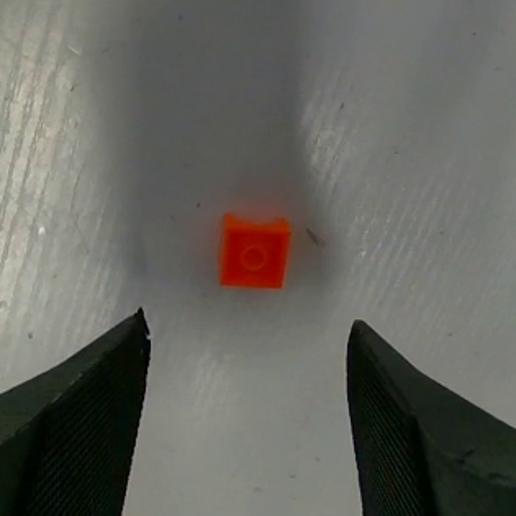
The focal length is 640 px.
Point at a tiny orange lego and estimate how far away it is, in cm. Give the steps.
Position in the image: (256, 248)
Opposite edges: (221, 249), (287, 255)
Size in pixels = √((287 - 221)² + (255 - 249)²) = 66 px
Physical size ≈ 1.6 cm
Distance = focal length × physical size / size in pixels = 640 × 1.6 / 66 = 15.5 cm
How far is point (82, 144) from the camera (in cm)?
14.9
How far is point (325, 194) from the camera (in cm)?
16.1
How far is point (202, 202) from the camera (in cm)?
15.8
